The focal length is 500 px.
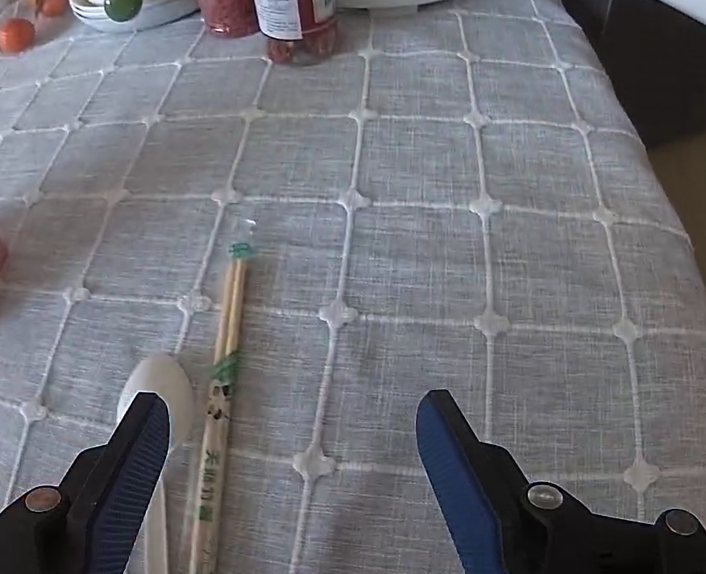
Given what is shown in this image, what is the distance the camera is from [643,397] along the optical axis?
19.9 centimetres

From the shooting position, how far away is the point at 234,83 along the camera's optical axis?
0.329 meters

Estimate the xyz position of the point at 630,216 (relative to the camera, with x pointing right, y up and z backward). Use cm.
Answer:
(16.1, 3.9, -25.2)

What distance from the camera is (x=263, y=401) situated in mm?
212

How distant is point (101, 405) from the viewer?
212mm

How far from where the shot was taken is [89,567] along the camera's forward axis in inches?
2.37

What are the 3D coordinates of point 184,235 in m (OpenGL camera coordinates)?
(-0.093, 0.028, -0.262)

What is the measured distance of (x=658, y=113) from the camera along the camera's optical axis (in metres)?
0.593

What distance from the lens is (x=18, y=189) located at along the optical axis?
0.289 m

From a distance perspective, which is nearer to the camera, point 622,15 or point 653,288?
point 653,288

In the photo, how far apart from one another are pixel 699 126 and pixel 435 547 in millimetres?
858

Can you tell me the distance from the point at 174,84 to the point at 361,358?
0.256 meters

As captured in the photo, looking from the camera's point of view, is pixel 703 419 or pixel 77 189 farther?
pixel 77 189

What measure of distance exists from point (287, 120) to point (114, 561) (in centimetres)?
28.1

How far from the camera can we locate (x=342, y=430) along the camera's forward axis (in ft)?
0.668

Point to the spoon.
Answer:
(159, 513)

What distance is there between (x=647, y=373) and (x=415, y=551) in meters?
0.134

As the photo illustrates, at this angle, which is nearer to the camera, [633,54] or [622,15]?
[622,15]
